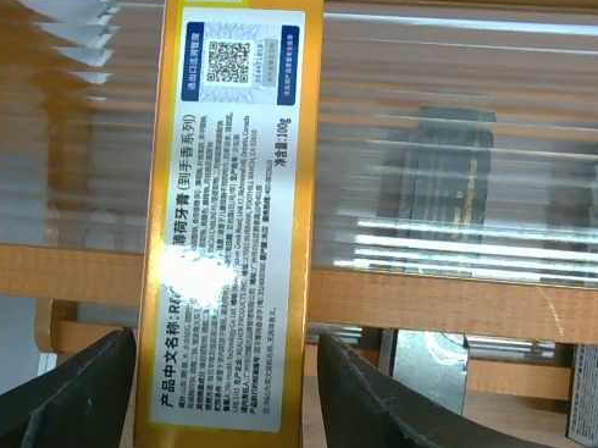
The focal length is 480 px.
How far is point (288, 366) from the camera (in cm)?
12.9
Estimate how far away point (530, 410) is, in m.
0.314
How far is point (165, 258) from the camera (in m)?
0.132
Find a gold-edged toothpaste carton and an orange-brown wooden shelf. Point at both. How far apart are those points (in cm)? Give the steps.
Gold-edged toothpaste carton: at (231, 234), depth ≈ 13.1 cm
Orange-brown wooden shelf: at (36, 271), depth ≈ 17.6 cm
Gap across the image ≈ 7.5 cm
Depth gap = 17.6 − 13.1 = 4.5 cm
Total distance = √(gap across the image² + depth gap²) = √(7.5² + 4.5²) = 8.7 cm
